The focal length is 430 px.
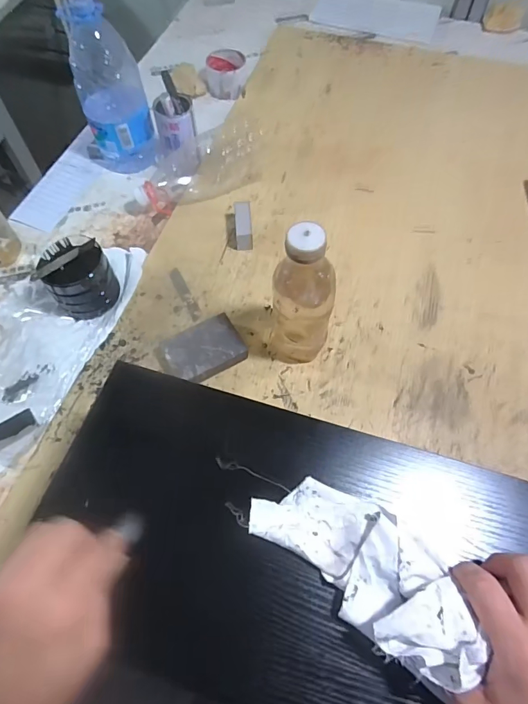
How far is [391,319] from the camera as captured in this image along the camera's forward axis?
625 mm

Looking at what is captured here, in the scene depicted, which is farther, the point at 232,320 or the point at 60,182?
the point at 60,182

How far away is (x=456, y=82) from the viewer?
3.114 feet

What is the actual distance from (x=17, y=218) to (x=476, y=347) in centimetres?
77.9

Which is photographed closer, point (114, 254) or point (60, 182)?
point (114, 254)

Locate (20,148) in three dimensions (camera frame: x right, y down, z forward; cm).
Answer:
(-102.1, -85.4, 179.1)

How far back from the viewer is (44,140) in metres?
1.821

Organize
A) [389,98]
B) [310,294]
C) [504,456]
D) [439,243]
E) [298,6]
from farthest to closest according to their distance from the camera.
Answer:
1. [298,6]
2. [389,98]
3. [439,243]
4. [504,456]
5. [310,294]

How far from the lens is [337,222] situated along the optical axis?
715mm

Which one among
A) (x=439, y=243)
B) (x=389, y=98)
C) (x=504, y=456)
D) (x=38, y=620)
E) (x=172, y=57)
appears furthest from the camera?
(x=172, y=57)

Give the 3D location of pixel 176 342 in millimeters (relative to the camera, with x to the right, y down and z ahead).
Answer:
(-116, -12, 566)

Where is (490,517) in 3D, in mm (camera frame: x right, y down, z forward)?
(210, 153, 396)

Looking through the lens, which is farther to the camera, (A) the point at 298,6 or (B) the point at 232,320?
(A) the point at 298,6

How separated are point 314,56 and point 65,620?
3.664 feet

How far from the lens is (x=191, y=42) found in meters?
1.017

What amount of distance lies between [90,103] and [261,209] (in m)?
0.329

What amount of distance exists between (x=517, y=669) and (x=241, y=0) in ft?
4.605

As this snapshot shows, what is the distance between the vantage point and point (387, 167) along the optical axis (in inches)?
30.79

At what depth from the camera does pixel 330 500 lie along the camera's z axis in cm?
33.7

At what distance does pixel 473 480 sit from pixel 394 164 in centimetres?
59.7

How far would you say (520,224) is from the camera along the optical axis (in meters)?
0.728

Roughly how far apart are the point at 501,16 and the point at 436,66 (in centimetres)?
28.8

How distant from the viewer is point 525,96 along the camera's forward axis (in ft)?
3.077
